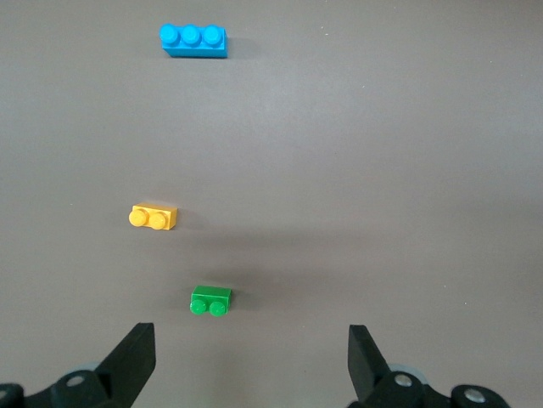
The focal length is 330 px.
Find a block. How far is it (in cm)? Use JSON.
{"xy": [189, 40], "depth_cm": 47.6}
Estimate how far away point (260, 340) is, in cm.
60.7
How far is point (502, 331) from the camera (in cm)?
61.4
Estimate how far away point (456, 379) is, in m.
0.628
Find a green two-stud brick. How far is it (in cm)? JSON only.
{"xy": [209, 299], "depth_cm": 54.8}
